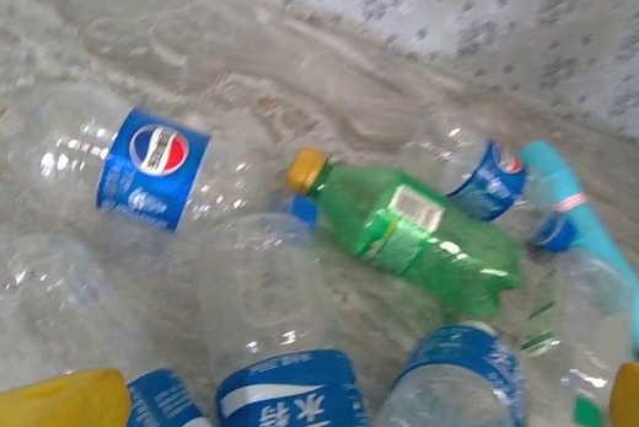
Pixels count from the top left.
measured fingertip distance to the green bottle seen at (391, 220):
19.3cm
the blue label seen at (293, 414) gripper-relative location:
left 2.8cm, down 8.1cm, forward 6.7cm
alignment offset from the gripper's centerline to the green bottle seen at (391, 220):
right 1.5cm, down 5.5cm
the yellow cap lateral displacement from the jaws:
left 3.5cm
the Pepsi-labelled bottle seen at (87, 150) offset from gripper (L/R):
left 13.4cm
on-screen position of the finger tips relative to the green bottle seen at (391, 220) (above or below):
below
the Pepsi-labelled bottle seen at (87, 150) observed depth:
23.0cm
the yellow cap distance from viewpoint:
29.5cm
